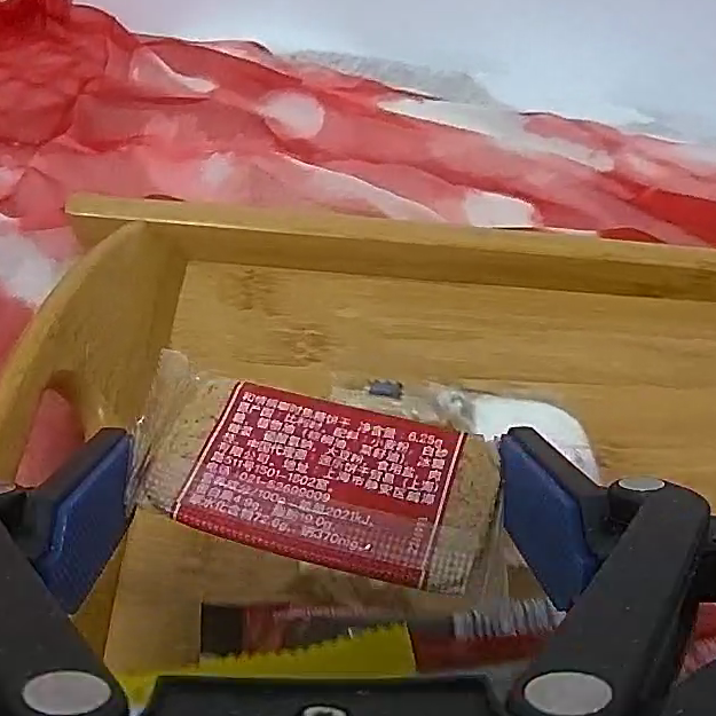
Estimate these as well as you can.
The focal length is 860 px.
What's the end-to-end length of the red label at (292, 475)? 0.044 meters.
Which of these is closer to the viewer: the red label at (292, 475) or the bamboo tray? The red label.
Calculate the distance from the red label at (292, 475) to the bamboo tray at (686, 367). 0.179 meters.
